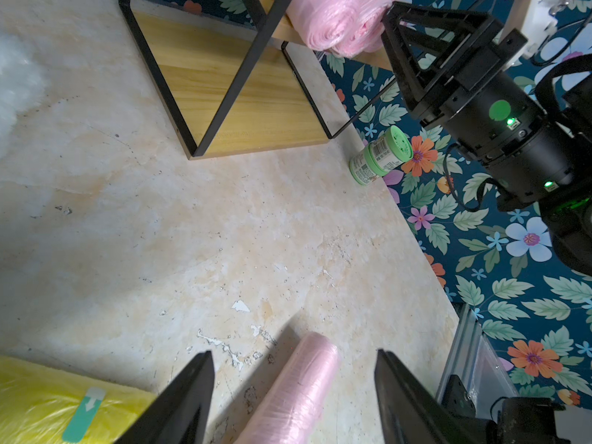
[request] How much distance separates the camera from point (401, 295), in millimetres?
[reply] 466mm
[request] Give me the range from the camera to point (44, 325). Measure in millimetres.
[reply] 182mm
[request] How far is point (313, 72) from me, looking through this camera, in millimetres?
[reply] 587mm
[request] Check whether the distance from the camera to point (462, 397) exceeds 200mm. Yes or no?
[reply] yes
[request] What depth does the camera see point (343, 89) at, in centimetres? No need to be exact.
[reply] 68cm
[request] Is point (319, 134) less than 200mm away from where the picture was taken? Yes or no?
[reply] no
